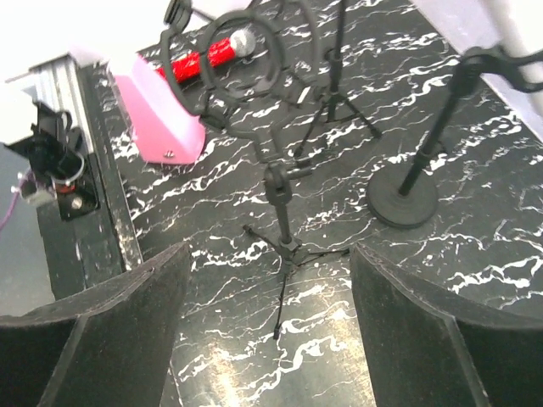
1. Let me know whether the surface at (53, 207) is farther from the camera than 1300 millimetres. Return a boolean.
False
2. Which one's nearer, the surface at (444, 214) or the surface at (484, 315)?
The surface at (484, 315) is closer to the camera.
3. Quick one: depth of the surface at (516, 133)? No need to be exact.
It's 578 millimetres away.
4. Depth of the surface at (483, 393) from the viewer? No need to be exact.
60 millimetres.
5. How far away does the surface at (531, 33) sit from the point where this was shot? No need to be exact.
It's roughly 232 millimetres from the lens.
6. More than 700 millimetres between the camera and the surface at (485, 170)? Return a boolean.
False
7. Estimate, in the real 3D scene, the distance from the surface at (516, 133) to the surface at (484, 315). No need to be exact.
Looks like 654 millimetres.
